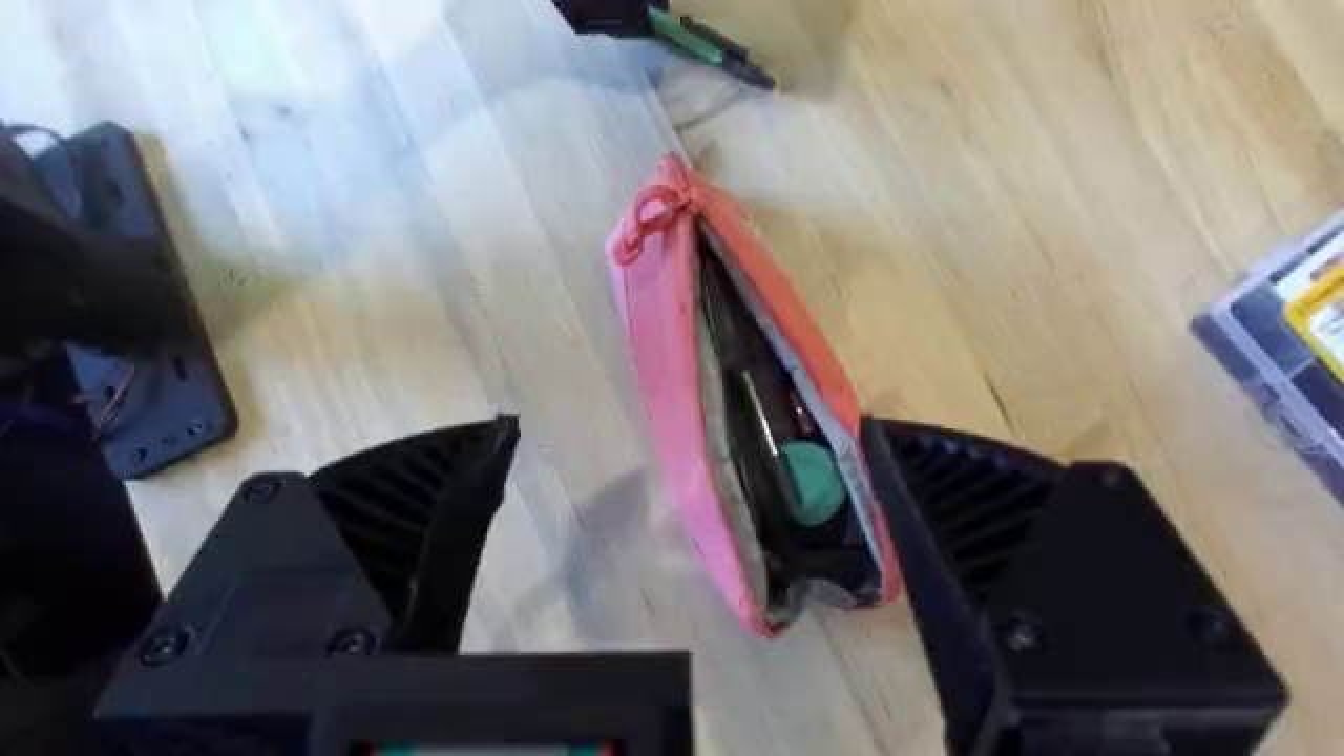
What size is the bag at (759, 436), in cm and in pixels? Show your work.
True size: about 20.8 cm
Edge pixels: (675, 156), (806, 593)
Size in pixels = sqrt((806 - 675)^2 + (593 - 156)^2) = 456 px
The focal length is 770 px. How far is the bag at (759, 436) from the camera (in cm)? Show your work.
Distance = focal length * true size / size in pixels = 770 * 20.8 / 456 = 35.1 cm
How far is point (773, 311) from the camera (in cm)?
32.7
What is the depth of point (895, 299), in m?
0.414
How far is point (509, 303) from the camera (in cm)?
42.6
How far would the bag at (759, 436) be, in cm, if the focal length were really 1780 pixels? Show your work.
Distance = focal length * true size / size in pixels = 1780 * 20.8 / 456 = 81.2 cm
